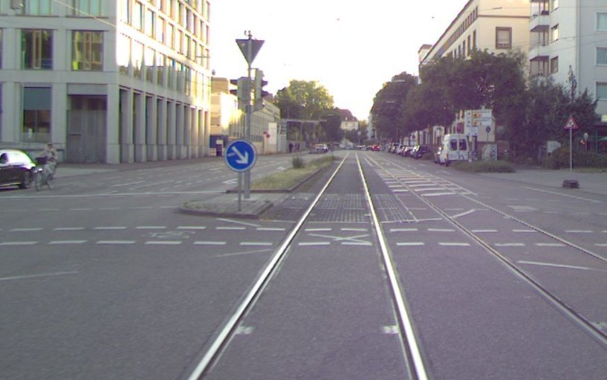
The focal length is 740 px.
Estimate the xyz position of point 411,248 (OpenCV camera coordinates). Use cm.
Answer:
(157, 80, 1049)

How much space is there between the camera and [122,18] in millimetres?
60664

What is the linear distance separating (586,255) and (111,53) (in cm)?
5436

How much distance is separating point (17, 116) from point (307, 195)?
45.7 m

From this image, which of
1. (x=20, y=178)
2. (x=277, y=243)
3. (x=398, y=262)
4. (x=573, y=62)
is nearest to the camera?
(x=398, y=262)

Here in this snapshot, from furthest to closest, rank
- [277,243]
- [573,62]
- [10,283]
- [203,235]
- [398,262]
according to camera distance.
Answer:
[573,62]
[203,235]
[277,243]
[398,262]
[10,283]

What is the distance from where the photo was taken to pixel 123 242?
36.4 feet

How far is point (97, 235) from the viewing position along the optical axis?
39.0ft

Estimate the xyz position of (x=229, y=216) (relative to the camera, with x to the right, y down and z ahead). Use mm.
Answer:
(-1372, 491, 14648)

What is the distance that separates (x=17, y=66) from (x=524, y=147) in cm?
4143

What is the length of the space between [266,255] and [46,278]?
277 centimetres

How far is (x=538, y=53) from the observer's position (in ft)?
217

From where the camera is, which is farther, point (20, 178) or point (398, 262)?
point (20, 178)

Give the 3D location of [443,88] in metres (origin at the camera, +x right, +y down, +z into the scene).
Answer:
(13.15, -9.11, 67.70)

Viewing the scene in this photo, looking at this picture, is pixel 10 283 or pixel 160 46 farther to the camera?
pixel 160 46

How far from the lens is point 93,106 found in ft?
217

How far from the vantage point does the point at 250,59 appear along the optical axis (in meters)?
20.3

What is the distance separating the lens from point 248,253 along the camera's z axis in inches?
397

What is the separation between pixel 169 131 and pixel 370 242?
69.3 m

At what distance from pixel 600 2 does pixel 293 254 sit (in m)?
54.9

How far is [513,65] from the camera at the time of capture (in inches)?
2028

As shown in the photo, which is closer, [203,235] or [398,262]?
[398,262]

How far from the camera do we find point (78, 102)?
206 feet
